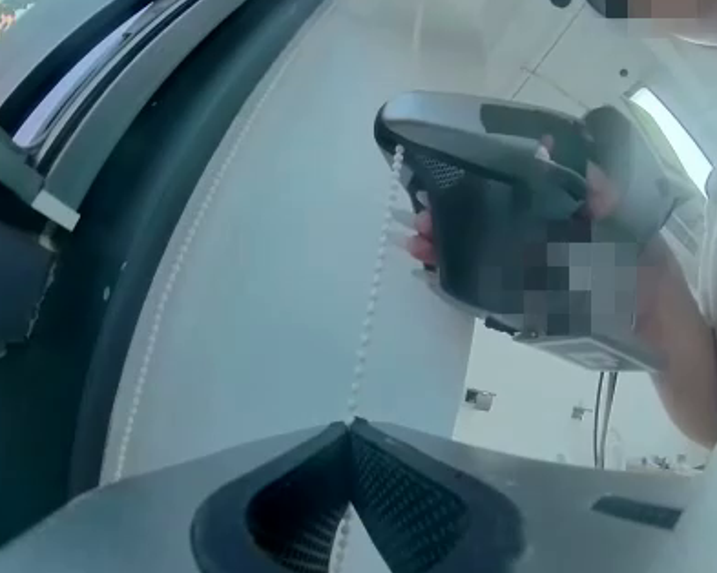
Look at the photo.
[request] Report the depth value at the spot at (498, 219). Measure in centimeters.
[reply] The camera is 13.0 cm from the spot at (498, 219).
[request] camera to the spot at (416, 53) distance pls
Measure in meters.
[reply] Estimated at 0.256 m.
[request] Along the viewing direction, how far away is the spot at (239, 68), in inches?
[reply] Its depth is about 7.1 in.
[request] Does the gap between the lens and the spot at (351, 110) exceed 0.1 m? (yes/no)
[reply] Yes
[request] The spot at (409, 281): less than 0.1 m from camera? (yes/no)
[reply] No
